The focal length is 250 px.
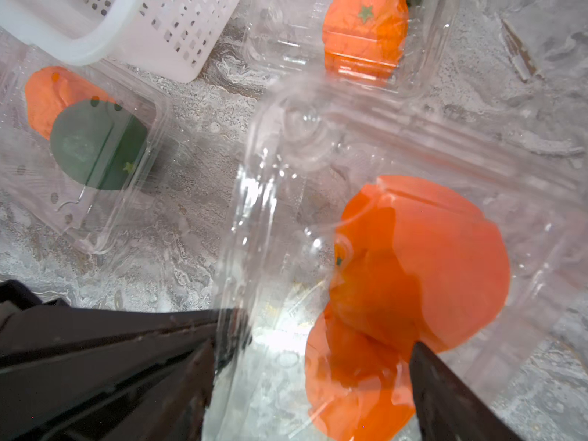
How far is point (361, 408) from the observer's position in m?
0.11

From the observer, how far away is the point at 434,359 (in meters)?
0.08

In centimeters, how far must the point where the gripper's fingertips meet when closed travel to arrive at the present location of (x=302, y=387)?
14.7

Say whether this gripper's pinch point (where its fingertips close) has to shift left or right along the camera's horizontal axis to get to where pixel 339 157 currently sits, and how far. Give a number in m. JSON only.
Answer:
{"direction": "right", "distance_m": 0.035}

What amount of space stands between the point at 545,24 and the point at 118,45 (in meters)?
0.31

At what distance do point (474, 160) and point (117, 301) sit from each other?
1.175 feet

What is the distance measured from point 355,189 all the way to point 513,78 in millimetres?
144

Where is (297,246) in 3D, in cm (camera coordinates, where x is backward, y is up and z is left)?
(-22.2, -2.1, -0.4)

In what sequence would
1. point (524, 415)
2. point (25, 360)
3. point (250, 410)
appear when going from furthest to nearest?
point (250, 410) > point (524, 415) > point (25, 360)

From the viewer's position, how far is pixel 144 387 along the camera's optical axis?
9.2 centimetres

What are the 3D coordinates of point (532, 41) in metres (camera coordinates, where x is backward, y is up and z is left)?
(-0.179, 0.129, -0.185)

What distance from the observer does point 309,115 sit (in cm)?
22.3

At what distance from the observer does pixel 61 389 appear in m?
0.08

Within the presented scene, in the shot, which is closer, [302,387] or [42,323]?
[42,323]

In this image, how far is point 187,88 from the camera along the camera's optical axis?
10.13 inches

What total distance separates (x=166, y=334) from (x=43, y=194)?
0.32m

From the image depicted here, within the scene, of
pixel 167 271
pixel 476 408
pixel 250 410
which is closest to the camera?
pixel 476 408

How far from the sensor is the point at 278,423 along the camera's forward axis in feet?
0.73

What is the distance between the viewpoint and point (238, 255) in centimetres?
23.7

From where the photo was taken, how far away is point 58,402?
7.6cm

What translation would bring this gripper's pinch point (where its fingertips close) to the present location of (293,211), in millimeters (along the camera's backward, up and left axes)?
(-128, 57, 6)

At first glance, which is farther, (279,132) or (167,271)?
(167,271)

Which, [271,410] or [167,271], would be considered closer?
[271,410]

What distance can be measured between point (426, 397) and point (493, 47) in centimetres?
23.9

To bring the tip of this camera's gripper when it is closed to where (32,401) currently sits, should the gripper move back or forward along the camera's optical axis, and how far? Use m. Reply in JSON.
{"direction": "back", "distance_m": 0.020}

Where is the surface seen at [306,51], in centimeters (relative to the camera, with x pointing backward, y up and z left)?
(-22.6, 14.6, -1.2)

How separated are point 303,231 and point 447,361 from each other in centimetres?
14.9
